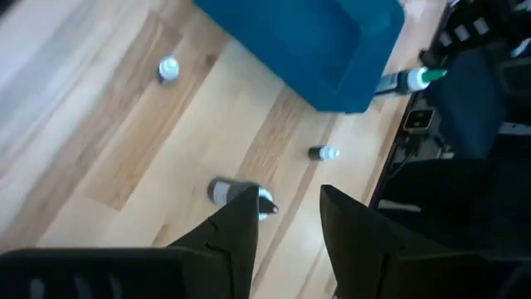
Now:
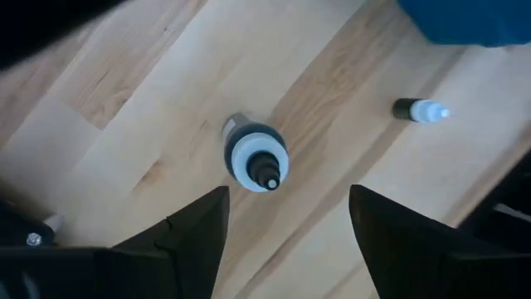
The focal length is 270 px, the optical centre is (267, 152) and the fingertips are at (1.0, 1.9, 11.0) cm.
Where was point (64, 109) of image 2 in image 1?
[88, 201]
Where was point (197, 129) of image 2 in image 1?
[189, 194]
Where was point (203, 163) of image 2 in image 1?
[196, 219]
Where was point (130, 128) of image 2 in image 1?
[141, 204]
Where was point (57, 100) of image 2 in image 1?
[82, 196]
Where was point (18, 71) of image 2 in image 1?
[49, 183]
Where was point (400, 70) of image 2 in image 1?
[306, 130]
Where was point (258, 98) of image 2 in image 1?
[227, 164]
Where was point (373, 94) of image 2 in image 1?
[295, 147]
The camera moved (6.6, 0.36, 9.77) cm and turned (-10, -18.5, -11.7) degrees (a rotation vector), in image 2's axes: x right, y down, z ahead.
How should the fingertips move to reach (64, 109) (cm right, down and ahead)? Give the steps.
Same point in image 1: (88, 201)
Lens distortion: small
With the camera's turn undone = (88, 201) rotated by (10, 18.5, 11.7) degrees = (194, 126)
Parallax in x = 194 - 64 = 130 px
Pixels from centre = 194 - 267 = -73 px
Depth = (focal length * move right - pixels from centre * move ahead) / parallax = (270 * 6.6 - (-73) * 9.77) / 130 = (1782 - (-713.21)) / 130 = 2495.21 / 130 = 19.2 cm
Right of the camera ~ -14.7 cm
Down from the camera ~ -3.1 cm
Offset = (right, down, depth) - fingertips = (-14.7, -3.1, 19.2) - (1.0, 1.9, 11.0) = (-15.7, -5.0, 8.2) cm
Between the fingers? no
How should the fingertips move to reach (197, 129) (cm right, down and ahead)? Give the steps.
Same point in image 1: (189, 194)
Lens distortion: small
With the camera's turn undone = (189, 194) rotated by (10, 18.5, 11.7) degrees = (276, 139)
Parallax in x = 276 - 197 = 79 px
Pixels from centre = 276 - 267 = 9 px
Depth = (focal length * move right - pixels from centre * move ahead) / parallax = (270 * 6.6 - 9 * 9.77) / 79 = (1782 - 87.93) / 79 = 1694.07 / 79 = 21.4 cm
Right of the camera = (x - centre x) * depth / focal length = (197 - 267) * 21.4 / 270 = -5.5 cm
Down from the camera = (y - centre y) * depth / focal length = (129 - 152) * 21.4 / 270 = -1.8 cm
Offset = (right, down, depth) - fingertips = (-5.5, -1.8, 21.4) - (1.0, 1.9, 11.0) = (-6.5, -3.7, 10.4) cm
Between the fingers? no
